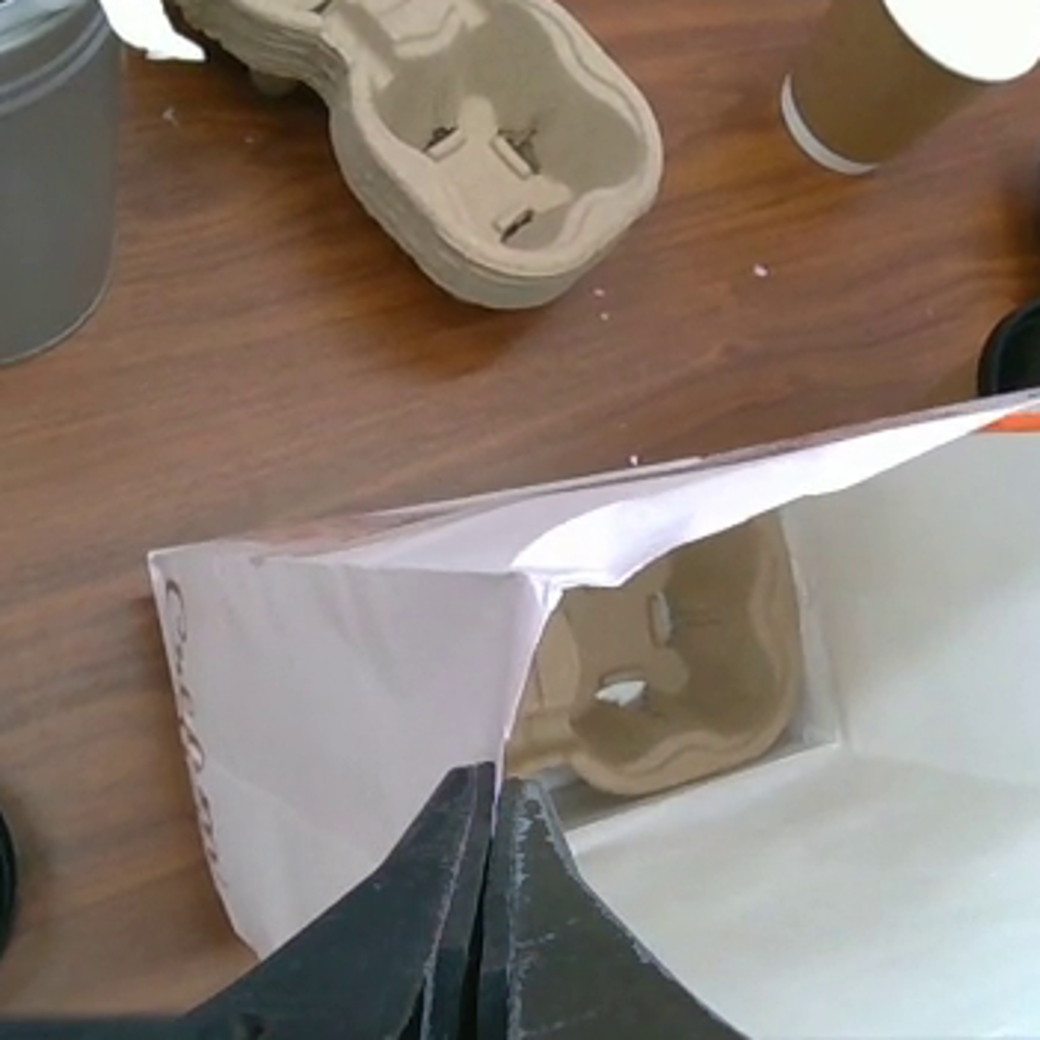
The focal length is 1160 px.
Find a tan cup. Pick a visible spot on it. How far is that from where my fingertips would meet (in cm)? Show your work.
Where the fingertips would meet: pixel (497, 796), depth ≈ 14.8 cm
Tan cup: pixel (940, 16), depth ≈ 46.1 cm
Ahead = object depth - fingertip depth = 46.1 - 14.8 = 31.3 cm
Right of the fingertips ≈ 16.1 cm
Down from the fingertips ≈ -26.1 cm
Straight-line distance = √(ahead² + right² + down²) = √(31.3² + 16.1² + (-26.1)²) = 43.8 cm
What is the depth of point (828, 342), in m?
0.52
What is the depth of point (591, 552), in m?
0.14
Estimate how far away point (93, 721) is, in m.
0.37
